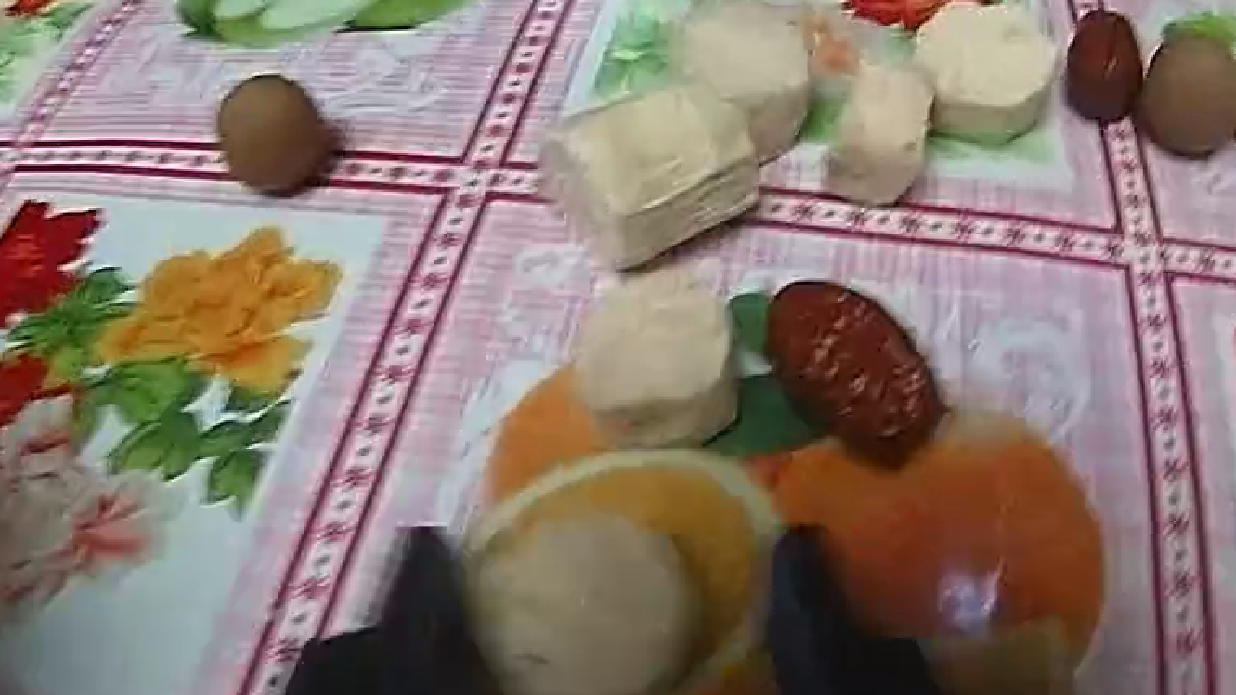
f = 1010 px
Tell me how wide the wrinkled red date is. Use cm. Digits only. 1.8
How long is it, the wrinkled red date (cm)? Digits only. 2.9
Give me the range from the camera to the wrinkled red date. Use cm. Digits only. 13.2
